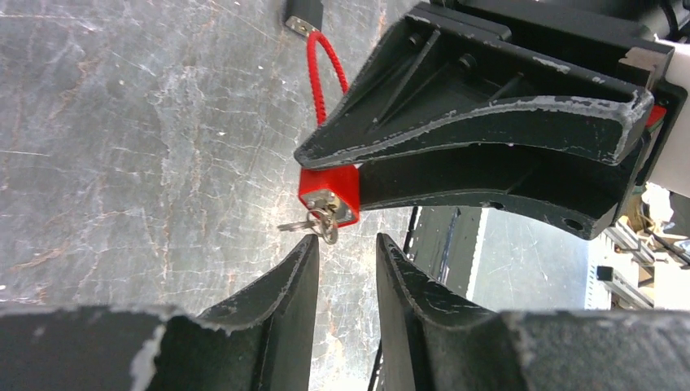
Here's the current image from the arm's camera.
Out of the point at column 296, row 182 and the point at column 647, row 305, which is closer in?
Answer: point at column 296, row 182
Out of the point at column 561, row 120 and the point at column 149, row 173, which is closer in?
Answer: point at column 561, row 120
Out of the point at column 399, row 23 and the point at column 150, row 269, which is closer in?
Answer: point at column 399, row 23
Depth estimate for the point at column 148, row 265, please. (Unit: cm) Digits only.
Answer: 24.8
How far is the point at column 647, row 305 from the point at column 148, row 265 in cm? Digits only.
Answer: 97.0
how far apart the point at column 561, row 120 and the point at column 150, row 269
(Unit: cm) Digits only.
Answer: 26.2
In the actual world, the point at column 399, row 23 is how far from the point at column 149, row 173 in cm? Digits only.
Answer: 20.4
